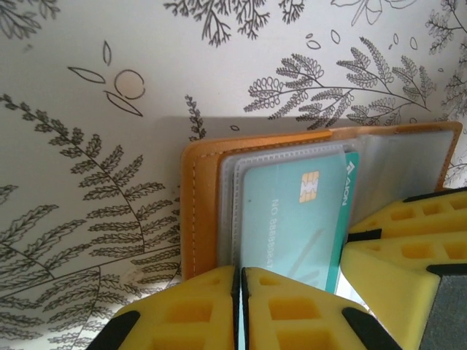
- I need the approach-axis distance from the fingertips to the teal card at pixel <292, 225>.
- 1.4 centimeters
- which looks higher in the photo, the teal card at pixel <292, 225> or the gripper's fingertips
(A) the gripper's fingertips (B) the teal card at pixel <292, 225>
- B
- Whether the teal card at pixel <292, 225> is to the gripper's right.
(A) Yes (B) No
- A
